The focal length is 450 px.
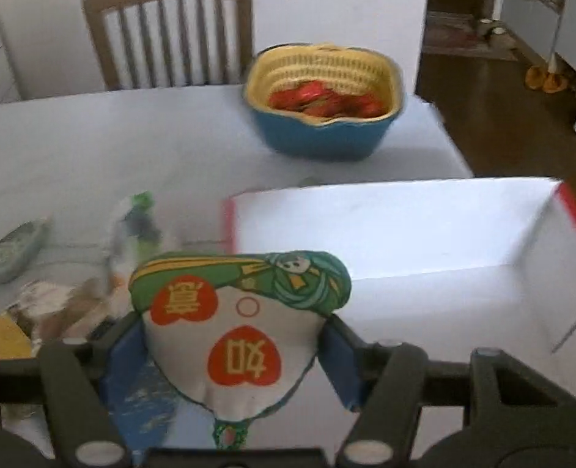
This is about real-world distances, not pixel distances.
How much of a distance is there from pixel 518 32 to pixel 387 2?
1.857m

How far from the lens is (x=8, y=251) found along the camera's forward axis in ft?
1.322

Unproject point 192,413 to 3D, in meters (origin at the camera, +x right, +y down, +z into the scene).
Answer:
(-0.070, 0.137, 0.323)

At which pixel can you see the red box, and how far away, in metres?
[430, 238], 0.378 metres

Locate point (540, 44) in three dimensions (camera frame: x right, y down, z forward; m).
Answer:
(1.561, -1.103, 2.274)

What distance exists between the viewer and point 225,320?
0.419ft

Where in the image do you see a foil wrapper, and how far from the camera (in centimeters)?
(51, 301), 33.2 centimeters

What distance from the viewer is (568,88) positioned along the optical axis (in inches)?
86.84

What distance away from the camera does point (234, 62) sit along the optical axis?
4.050ft

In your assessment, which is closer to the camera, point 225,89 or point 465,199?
point 465,199

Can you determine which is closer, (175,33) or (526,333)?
(526,333)

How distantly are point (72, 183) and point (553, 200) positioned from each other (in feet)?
1.674

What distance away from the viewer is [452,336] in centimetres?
36.8

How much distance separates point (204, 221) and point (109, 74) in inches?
37.23

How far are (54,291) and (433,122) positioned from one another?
0.504m

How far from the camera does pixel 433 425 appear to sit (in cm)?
31.2

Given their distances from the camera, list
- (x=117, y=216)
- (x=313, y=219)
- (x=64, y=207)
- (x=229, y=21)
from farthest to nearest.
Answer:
(x=229, y=21) → (x=64, y=207) → (x=117, y=216) → (x=313, y=219)

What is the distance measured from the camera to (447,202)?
34.9 cm

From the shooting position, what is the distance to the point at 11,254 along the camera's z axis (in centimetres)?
40.0
